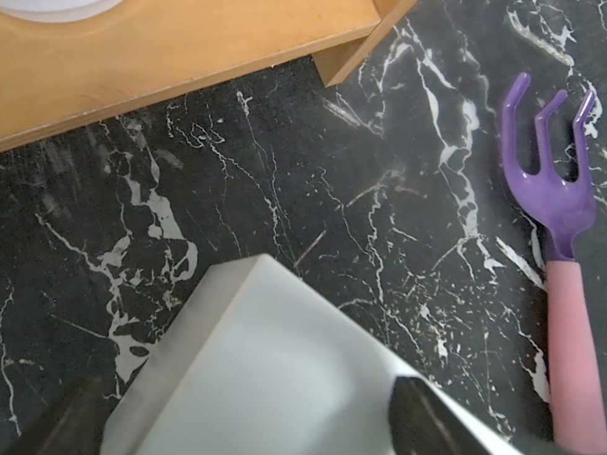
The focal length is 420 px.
<question>do i go right to grab the purple-and-pink toy fork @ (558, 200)?</question>
<answer>Yes.</answer>
<question>Along the gripper's forward direction, how far do the fingertips have left to the purple-and-pink toy fork?</question>
<answer>Roughly 16.8cm.</answer>
